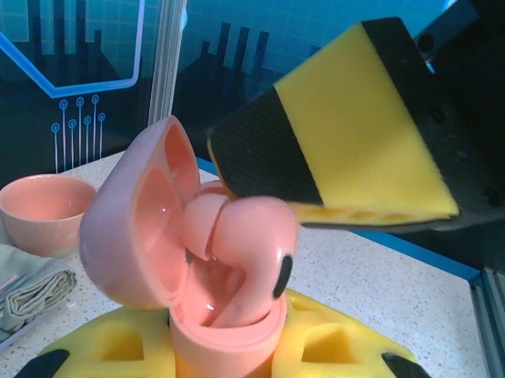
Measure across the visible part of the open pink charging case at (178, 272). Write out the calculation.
Actual span ≈ 4.9 cm
Endpoints: (114, 168), (243, 375)
Span in the image = √((243 - 114)² + (375 - 168)²) = 244 px
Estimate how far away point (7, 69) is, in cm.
50.8
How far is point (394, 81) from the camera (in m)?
0.091
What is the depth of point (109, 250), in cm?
6.5
